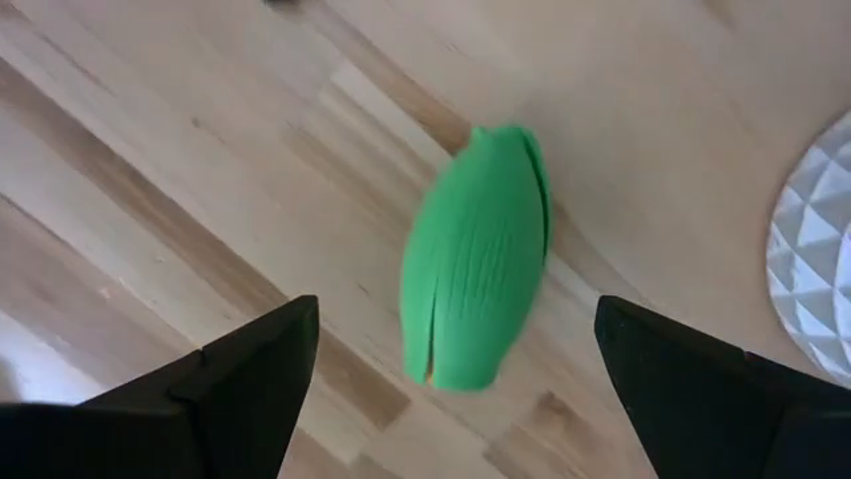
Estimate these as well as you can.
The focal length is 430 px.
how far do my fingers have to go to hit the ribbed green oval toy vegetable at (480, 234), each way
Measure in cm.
Right 0.7 centimeters, then up 0.8 centimeters, then forward 4.2 centimeters
